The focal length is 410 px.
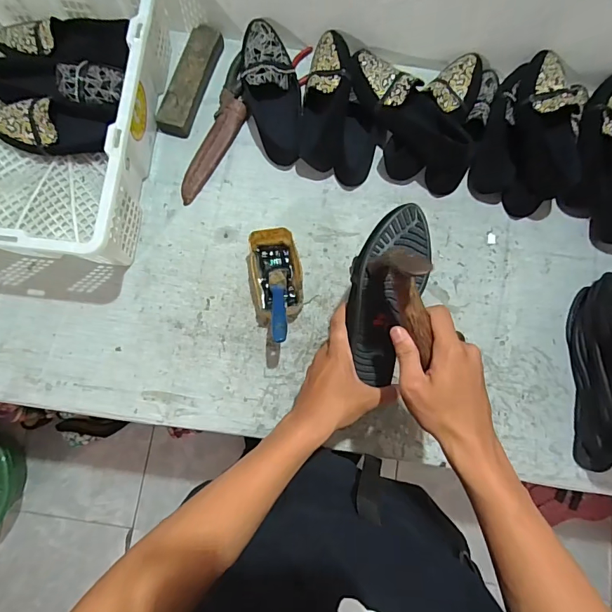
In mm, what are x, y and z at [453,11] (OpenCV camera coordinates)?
(217, -433, 600)

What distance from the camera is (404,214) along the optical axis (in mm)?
478

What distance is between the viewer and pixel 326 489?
43.0cm

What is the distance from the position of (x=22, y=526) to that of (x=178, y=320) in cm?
112.9

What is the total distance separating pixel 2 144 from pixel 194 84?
1.106 ft

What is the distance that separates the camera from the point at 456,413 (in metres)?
0.368

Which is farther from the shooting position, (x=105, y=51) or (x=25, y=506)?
(x=25, y=506)

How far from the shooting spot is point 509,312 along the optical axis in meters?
0.664

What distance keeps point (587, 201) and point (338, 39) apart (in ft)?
1.599

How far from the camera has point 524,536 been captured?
0.332 metres

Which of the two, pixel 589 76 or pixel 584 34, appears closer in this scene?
pixel 584 34

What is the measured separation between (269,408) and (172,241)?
0.313 m

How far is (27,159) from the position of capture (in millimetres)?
681

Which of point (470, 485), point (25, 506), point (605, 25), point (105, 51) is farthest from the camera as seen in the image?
point (25, 506)

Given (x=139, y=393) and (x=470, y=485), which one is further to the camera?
(x=139, y=393)

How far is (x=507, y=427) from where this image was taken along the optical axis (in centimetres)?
63.1

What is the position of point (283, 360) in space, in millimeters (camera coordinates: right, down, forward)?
(-36, 86, 642)

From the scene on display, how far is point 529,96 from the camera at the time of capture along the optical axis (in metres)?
0.640

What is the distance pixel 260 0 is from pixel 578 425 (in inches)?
32.91

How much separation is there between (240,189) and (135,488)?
1075 mm

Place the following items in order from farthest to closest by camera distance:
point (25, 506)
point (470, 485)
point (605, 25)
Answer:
point (25, 506) → point (605, 25) → point (470, 485)

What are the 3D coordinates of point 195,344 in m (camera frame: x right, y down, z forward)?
(-0.174, 0.060, 0.641)

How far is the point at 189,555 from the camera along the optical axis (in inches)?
12.65
